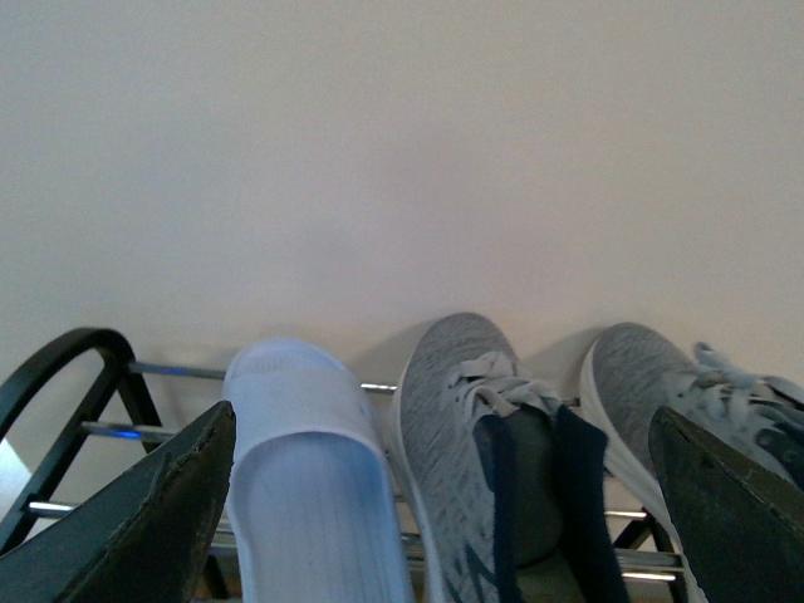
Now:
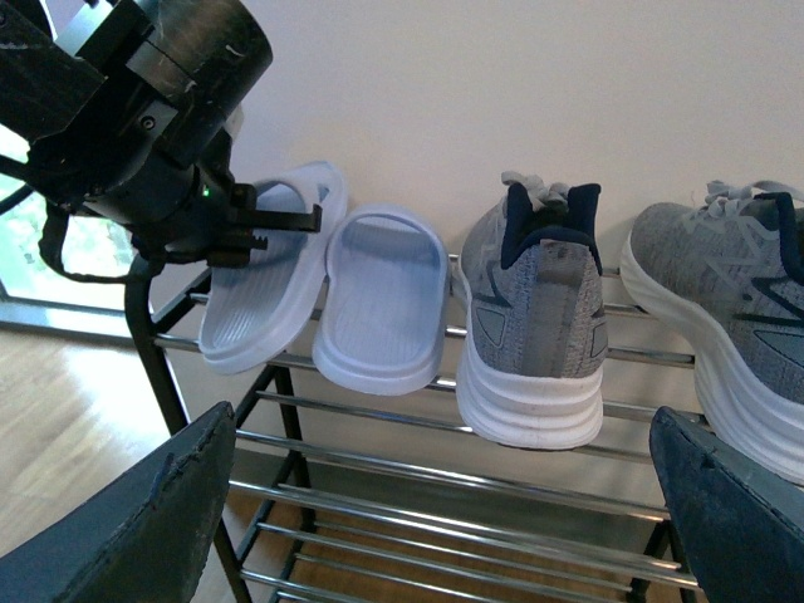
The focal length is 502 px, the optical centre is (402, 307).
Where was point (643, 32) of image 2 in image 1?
[469, 130]
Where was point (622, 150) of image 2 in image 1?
[453, 251]
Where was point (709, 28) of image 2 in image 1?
[540, 132]
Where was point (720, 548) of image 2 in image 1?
on the gripper
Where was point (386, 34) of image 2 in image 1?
[144, 110]
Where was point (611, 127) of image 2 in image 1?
[439, 228]
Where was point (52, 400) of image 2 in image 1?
out of view
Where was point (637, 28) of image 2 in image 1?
[461, 126]
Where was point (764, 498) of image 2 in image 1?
on the gripper
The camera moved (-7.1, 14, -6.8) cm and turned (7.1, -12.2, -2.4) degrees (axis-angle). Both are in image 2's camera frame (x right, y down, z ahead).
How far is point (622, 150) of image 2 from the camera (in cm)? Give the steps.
In image 1: (453, 251)
Lens distortion: small
Corrected for the turn = (453, 251) rotated by (-7.1, 12.2, 2.4) degrees = (566, 317)
Parallax in y = 317 - 150 = 167 px
Pixels from centre = 317 - 307 = 10 px
Depth = (focal length · move down - pixels from centre · move ahead) / parallax = (502 · 14 - 10 · (-6.8)) / 167 = (7028 - (-68)) / 167 = 7096 / 167 = 42.5 cm
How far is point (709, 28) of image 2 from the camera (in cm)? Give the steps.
In image 1: (540, 132)
Lens distortion: small
Corrected for the turn = (540, 132) rotated by (-7.1, 12.2, 2.4) degrees = (663, 196)
Parallax in y = 196 - 28 = 168 px
Pixels from centre = 196 - 307 = -111 px
Depth = (focal length · move down - pixels from centre · move ahead) / parallax = (502 · 14 - (-111) · (-6.8)) / 168 = (7028 - 754.8) / 168 = 6273.2 / 168 = 37.3 cm
